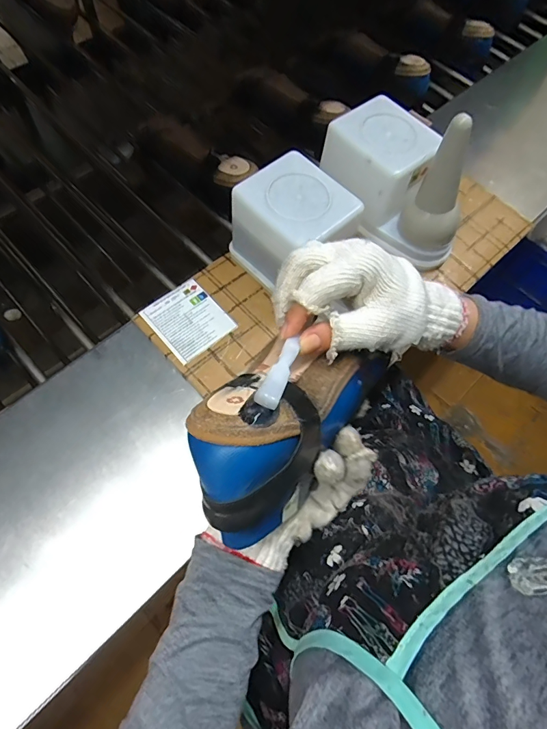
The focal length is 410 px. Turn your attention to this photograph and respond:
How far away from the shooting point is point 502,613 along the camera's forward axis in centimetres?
16.8

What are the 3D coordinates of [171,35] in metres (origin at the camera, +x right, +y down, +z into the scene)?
(-0.214, -0.687, 0.850)

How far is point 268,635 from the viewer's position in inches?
13.90

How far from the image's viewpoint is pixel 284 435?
0.721ft

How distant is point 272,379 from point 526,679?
0.158m

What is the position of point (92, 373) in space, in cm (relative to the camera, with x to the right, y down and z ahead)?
(-19.3, 0.9, 43.4)

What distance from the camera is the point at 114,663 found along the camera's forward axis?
1034 mm

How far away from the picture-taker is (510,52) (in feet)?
2.805

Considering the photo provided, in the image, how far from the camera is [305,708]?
7.06 inches

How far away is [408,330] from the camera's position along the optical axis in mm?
284

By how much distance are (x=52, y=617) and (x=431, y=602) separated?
318 millimetres

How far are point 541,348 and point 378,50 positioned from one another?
0.647m

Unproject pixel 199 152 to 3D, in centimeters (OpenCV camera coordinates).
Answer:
(-10.4, -29.6, 56.9)

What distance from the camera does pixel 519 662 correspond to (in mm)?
147

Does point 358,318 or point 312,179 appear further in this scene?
point 312,179

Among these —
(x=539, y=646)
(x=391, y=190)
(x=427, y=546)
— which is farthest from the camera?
(x=391, y=190)

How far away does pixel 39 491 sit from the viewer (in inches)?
15.10

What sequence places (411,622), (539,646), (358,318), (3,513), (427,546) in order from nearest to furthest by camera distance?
(539,646), (411,622), (427,546), (358,318), (3,513)

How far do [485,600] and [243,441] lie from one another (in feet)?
0.423

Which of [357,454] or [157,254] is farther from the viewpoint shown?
[157,254]

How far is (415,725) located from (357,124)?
1.678ft

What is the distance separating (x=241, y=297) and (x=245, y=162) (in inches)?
8.18

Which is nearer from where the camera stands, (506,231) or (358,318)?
(358,318)
